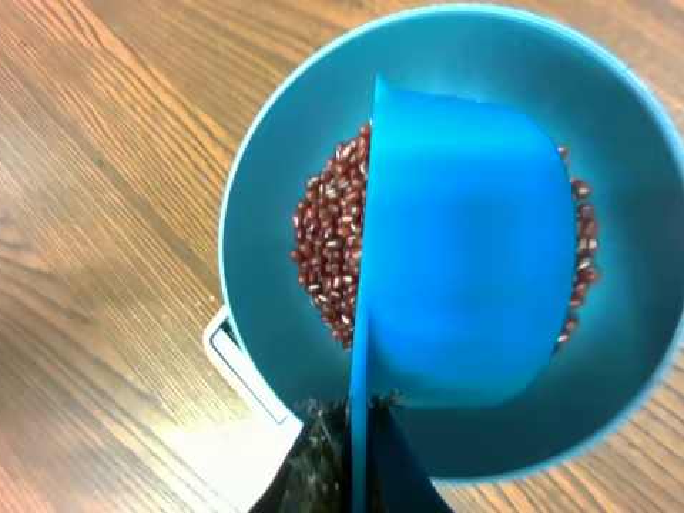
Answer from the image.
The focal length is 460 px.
Operator: Are the camera and the point at (193, 413) separated by more than 200 mm?
Robot: Yes.
Operator: Please determine how far apart the point at (193, 413) and the point at (252, 57) are. In mm, please. No need to be exact.
Robot: Roughly 234 mm.
Operator: is the point at (252, 57) behind the point at (302, 208) depth-wise
Robot: Yes.
Operator: Depth to the point at (327, 429), please. In mm, please. No need to be exact.
Robot: Roughly 76 mm.
Operator: What's the depth to the point at (63, 389) in mm? No need to be exact.
Robot: Roughly 338 mm.
Operator: does the camera sit more than 600 mm from the point at (268, 438)
Robot: No.
Operator: Tell me the distance from the viewpoint to the point at (221, 178). In mm, please. No need to be exact.
Robot: Roughly 304 mm.
